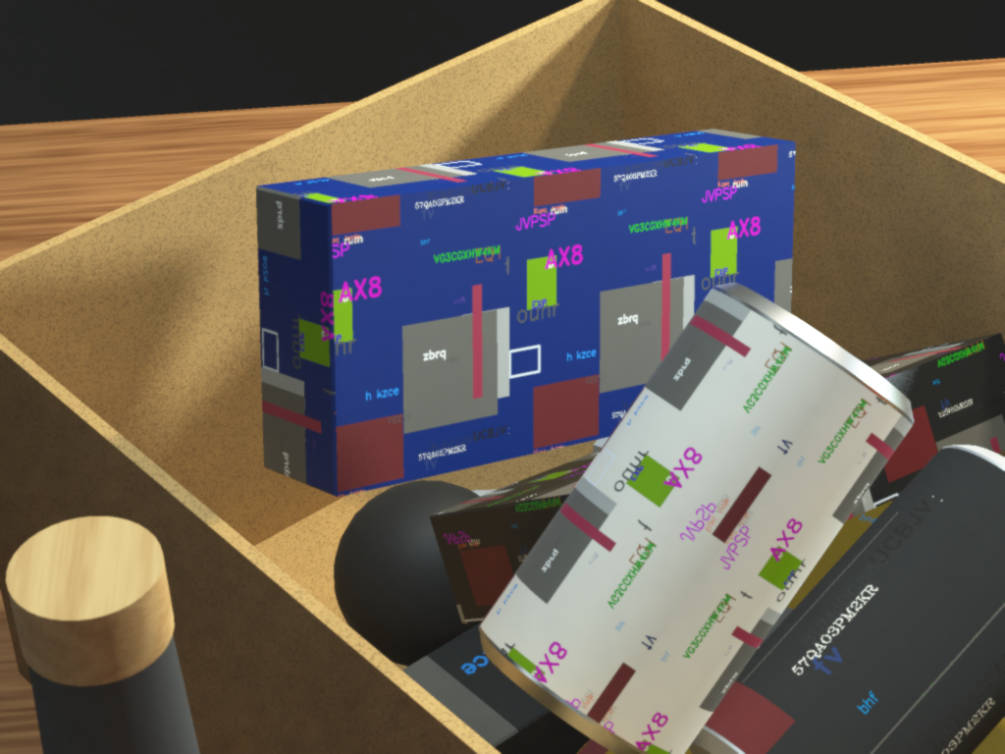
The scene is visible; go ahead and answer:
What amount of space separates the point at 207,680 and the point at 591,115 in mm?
313

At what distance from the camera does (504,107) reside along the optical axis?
2.929 feet

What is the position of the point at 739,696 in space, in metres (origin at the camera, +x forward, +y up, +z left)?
(0.678, -0.092, -0.068)

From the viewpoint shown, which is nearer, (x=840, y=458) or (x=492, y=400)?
(x=840, y=458)

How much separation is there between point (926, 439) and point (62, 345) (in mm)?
290

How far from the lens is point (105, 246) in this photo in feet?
2.609

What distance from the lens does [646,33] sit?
35.60 inches

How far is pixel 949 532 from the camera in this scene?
679mm

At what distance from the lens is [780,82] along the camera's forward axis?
2.804 ft

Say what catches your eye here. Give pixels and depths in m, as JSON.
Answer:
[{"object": "box", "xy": [499, 296], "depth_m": 0.701}]

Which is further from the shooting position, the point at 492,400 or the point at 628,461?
the point at 492,400

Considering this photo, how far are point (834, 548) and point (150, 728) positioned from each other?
1.289 feet

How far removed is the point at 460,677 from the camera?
795mm

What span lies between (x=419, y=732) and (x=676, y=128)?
36.8 cm

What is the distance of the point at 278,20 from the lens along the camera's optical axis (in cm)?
304.0

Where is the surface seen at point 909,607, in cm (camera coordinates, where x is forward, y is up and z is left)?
(67.1, -6.5, -11.6)

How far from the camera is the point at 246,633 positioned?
675 mm

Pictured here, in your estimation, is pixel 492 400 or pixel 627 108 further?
pixel 627 108
